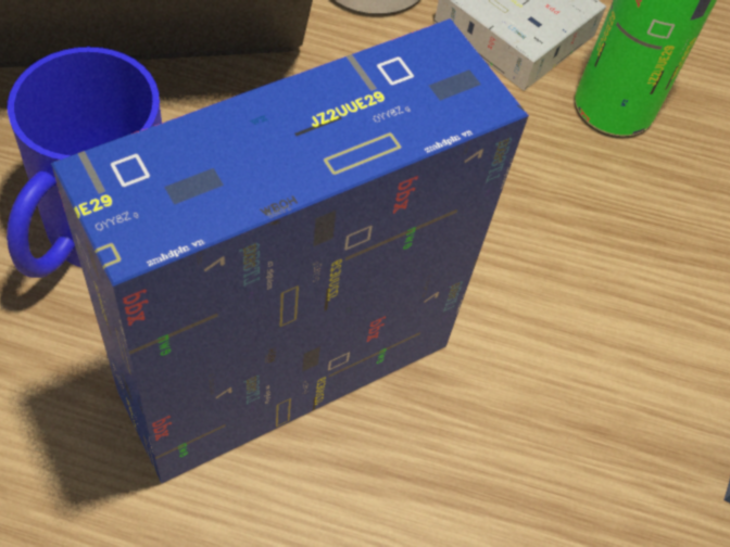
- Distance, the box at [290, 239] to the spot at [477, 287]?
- 22.8 cm
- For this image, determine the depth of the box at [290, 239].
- 36.2 cm
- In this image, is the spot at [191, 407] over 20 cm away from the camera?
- Yes
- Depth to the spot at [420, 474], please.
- 50.8 cm
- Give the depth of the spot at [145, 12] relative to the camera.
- 56.3 cm
